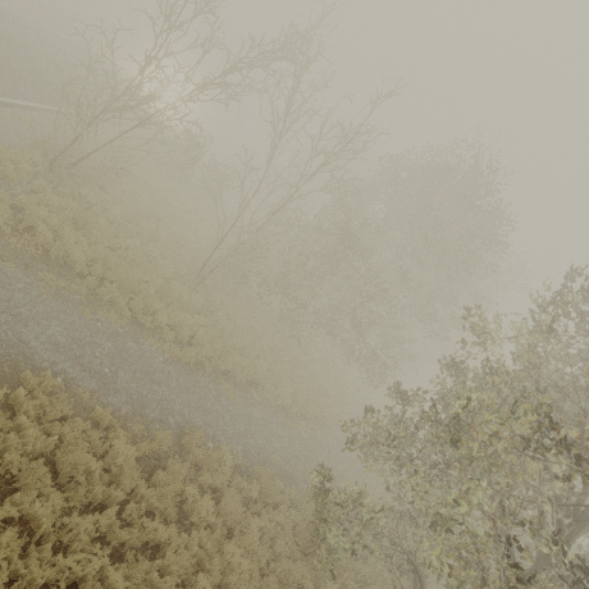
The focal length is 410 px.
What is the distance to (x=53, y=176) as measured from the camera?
13.6 m

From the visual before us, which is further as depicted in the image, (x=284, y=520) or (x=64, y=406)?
(x=284, y=520)

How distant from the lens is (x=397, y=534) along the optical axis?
36.8 feet

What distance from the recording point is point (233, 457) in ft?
39.6

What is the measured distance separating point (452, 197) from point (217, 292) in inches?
503

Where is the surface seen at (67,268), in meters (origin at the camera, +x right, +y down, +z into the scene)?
(-6.44, -0.76, 11.47)

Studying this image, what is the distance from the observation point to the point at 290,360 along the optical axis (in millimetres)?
21531

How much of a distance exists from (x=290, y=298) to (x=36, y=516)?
14934mm

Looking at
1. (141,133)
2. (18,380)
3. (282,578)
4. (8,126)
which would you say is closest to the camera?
(18,380)

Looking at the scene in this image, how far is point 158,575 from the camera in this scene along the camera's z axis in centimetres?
773

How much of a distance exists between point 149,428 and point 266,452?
5014 mm

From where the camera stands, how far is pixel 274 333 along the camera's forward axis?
70.3 ft

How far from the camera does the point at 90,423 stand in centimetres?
868

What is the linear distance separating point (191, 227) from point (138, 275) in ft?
27.7

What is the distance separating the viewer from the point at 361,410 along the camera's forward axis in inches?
1063

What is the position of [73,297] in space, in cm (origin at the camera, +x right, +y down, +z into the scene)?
(-592, 7, 1087)

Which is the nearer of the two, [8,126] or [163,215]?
[8,126]

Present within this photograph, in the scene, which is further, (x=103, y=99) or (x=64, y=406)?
(x=103, y=99)

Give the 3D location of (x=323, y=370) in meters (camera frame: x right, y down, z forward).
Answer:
(1.65, 4.41, 24.11)

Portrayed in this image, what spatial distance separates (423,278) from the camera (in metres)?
25.8

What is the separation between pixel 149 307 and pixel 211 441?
4641 millimetres

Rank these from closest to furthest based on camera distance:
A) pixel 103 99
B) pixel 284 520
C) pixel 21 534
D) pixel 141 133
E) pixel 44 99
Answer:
pixel 21 534
pixel 284 520
pixel 44 99
pixel 103 99
pixel 141 133
